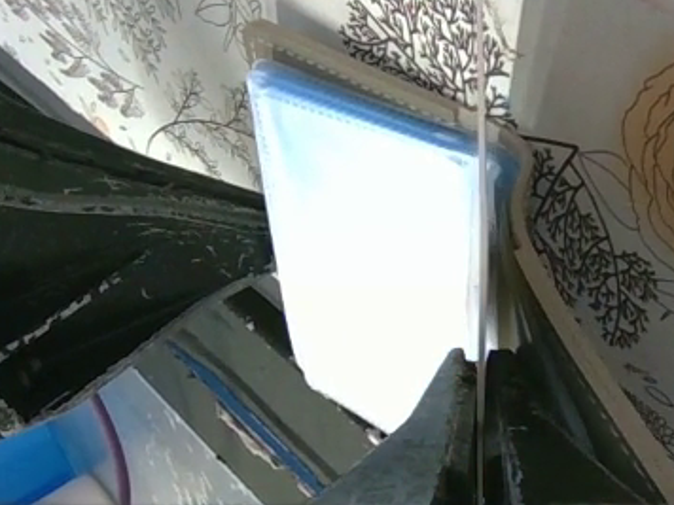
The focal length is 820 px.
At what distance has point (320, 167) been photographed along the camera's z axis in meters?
0.177

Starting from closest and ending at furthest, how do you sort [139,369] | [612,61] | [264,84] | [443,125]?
[612,61], [443,125], [264,84], [139,369]

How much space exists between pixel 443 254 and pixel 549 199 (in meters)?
0.029

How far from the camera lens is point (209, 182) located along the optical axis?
21.1 centimetres

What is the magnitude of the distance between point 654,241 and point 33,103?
0.310 metres

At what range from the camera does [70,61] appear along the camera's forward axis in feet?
1.021

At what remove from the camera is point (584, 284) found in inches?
5.79

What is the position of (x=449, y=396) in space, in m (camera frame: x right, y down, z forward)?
(0.016, 0.020, 0.115)

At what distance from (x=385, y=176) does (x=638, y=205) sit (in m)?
0.055

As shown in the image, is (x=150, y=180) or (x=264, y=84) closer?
(x=264, y=84)

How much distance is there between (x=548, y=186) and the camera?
0.472 ft

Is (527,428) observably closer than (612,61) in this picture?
Yes

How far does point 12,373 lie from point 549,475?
5.81 inches

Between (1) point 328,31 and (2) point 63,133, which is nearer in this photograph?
(1) point 328,31

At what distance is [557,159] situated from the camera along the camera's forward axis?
139 mm

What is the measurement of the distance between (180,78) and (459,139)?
0.117 metres

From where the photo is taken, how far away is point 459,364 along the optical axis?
13.3cm

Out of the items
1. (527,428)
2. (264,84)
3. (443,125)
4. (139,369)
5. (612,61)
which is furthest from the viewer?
(139,369)

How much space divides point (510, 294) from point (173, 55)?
0.131 metres

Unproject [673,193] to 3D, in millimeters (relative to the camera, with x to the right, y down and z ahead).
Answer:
(53, -9, 122)

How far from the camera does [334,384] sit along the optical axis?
0.217 meters

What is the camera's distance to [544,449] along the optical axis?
9.2cm

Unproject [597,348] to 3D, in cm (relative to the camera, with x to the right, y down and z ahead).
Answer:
(5.0, 1.9, 15.3)
